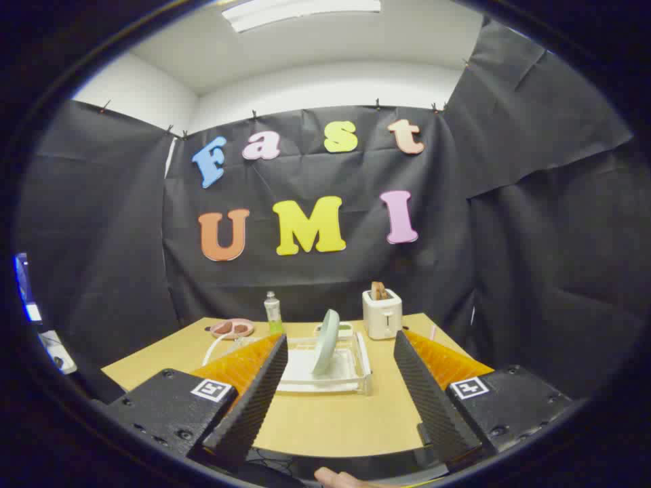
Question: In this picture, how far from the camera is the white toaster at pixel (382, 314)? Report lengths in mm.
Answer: It's roughly 685 mm from the lens.

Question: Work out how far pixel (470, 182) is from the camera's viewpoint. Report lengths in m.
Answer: Roughly 0.957 m.

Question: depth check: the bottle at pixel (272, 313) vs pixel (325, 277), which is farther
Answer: The farther one is pixel (325, 277).

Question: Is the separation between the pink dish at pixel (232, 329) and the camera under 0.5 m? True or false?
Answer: False

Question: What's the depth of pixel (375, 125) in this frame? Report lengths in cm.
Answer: 111.9 cm from the camera.

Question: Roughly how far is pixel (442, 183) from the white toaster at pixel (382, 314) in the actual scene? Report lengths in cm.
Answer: About 90.1 cm apart.

